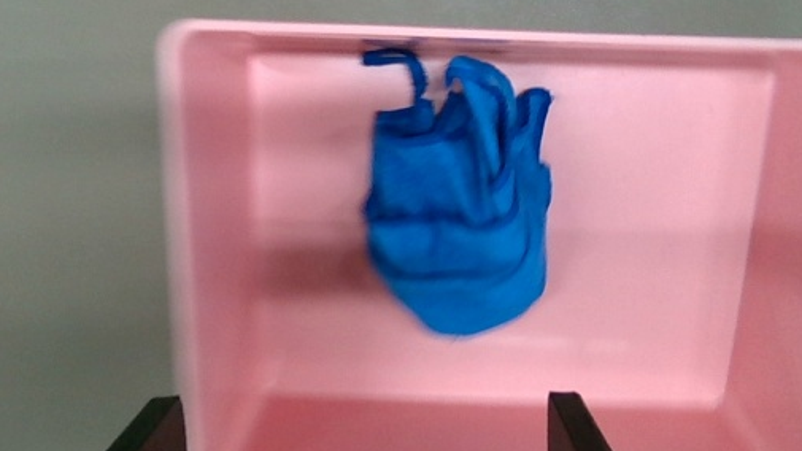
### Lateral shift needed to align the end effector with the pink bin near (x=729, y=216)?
right: 0.205 m

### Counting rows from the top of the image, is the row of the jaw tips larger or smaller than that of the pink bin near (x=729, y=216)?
larger

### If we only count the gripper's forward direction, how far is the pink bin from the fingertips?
0.202 m

